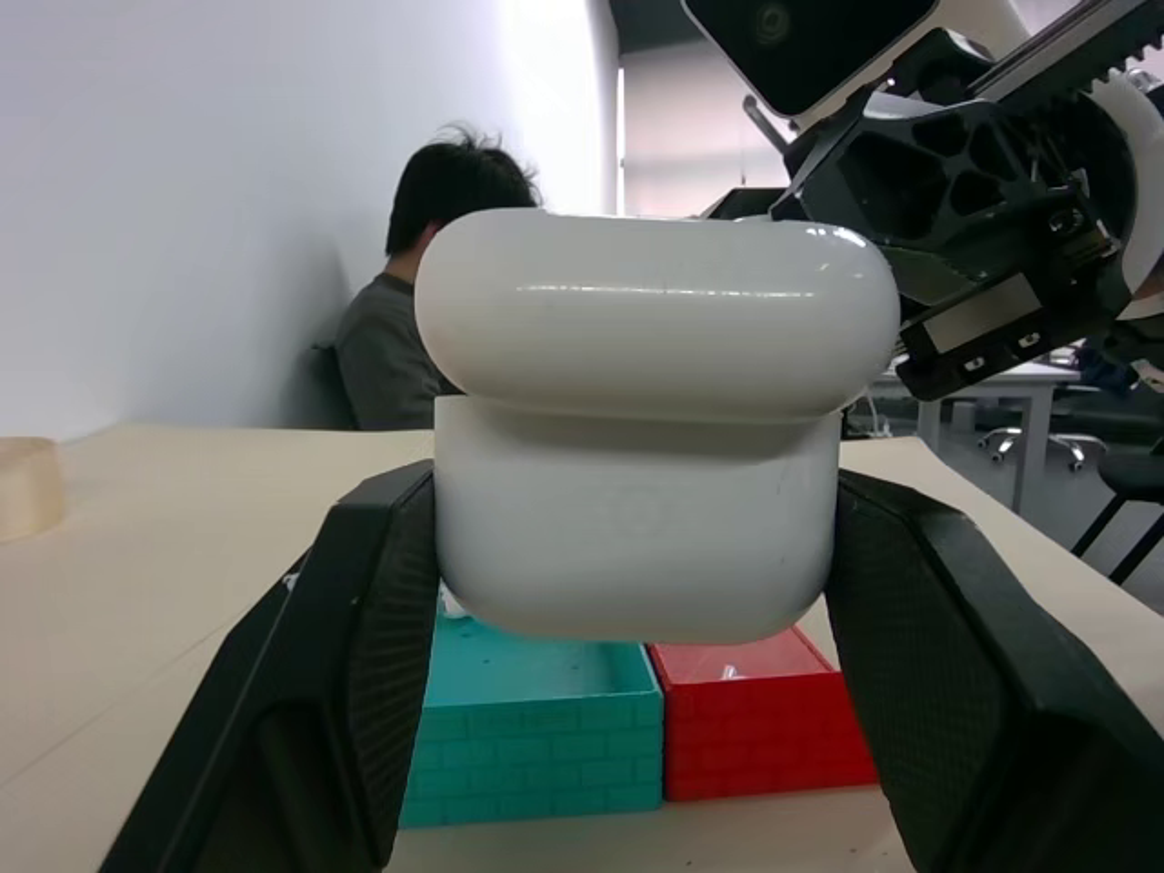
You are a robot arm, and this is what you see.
What's the depth of the white case in this frame? Use a full sentence.
=> The camera's distance to the white case comes out to 8.4 centimetres.
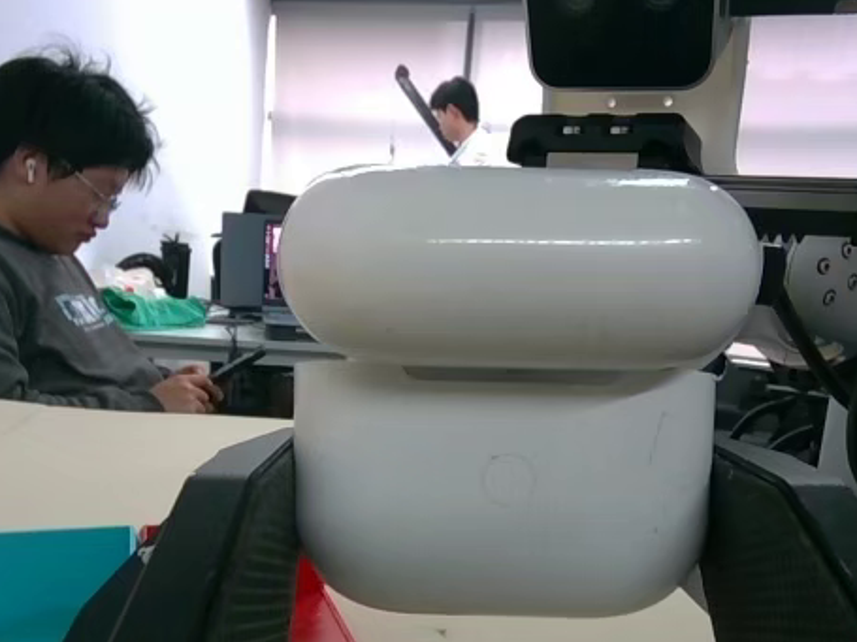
What's the depth of the white case in this frame? Use a full sentence.
=> The camera's distance to the white case comes out to 8.4 centimetres.
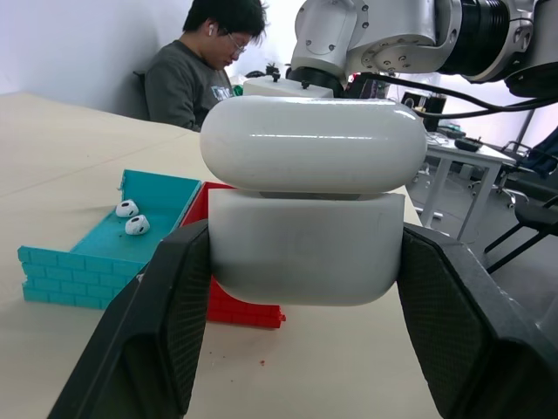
What's the depth of the white case in this frame? Use a full sentence.
=> The camera's distance to the white case comes out to 8.2 centimetres.
